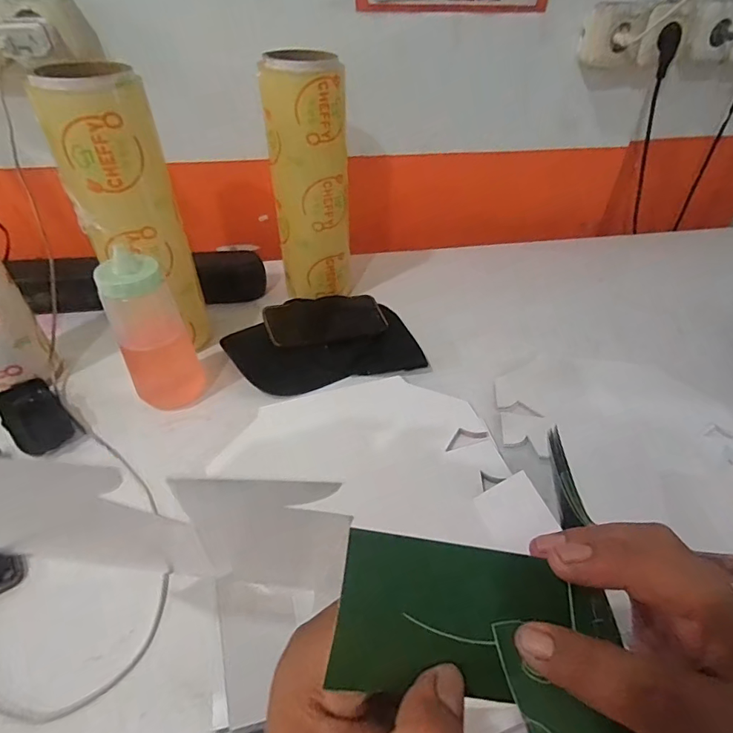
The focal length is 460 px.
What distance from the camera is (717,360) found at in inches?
24.50

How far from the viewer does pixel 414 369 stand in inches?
23.73

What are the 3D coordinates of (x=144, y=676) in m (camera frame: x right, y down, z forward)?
(-0.165, 0.234, 0.358)

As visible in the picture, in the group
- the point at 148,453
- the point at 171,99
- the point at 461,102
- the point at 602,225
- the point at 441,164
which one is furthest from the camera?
the point at 602,225

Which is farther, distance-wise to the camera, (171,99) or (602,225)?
(602,225)

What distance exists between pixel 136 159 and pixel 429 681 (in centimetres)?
51.0

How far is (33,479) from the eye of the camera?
0.473m

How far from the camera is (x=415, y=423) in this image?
50.3cm

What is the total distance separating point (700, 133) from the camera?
83.6 cm

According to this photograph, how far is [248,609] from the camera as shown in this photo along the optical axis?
13.76 inches

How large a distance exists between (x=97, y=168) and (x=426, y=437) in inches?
16.42

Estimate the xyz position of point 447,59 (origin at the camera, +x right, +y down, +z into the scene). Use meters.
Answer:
(0.131, -0.481, 0.724)

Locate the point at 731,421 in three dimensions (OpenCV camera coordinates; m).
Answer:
(0.445, 0.067, 0.532)

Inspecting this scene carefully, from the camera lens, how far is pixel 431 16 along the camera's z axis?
68.2 cm

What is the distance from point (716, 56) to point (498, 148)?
367mm

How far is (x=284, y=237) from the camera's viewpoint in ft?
2.148

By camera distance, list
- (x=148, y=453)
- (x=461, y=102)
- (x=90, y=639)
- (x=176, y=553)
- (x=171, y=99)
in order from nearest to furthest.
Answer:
(x=90, y=639), (x=176, y=553), (x=148, y=453), (x=171, y=99), (x=461, y=102)

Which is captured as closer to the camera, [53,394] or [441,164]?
[53,394]

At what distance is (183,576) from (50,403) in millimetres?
281

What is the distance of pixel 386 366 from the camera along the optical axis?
1.968ft

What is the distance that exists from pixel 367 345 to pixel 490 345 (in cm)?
17.9

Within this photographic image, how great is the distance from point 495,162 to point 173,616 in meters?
0.859

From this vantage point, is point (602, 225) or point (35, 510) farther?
point (602, 225)
